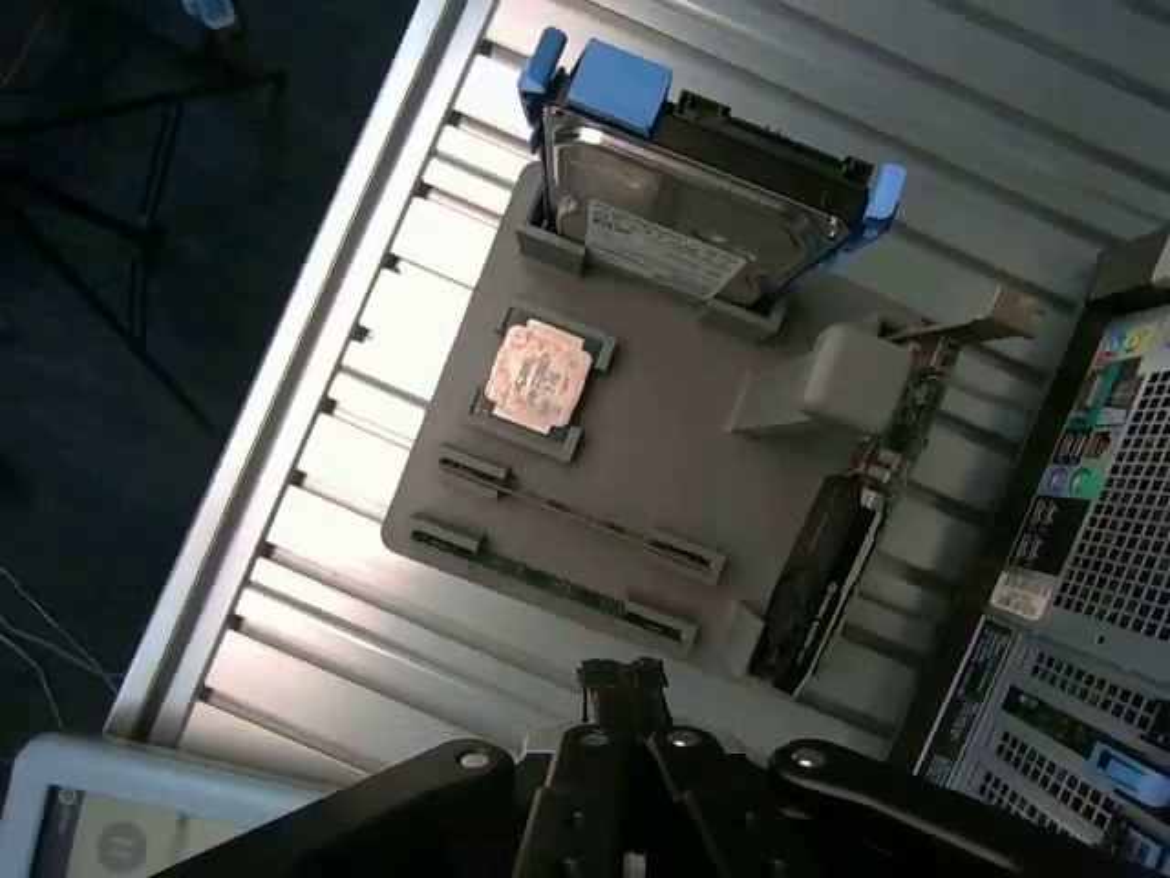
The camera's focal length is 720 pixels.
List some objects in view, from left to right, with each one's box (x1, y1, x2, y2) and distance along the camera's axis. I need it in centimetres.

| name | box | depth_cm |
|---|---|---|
| black tripod | [0, 5, 285, 432] | 113.1 |
| gray plastic tray | [382, 165, 912, 668] | 35.7 |
| computer processor | [484, 320, 592, 435] | 34.4 |
| computer processor | [519, 29, 905, 313] | 22.9 |

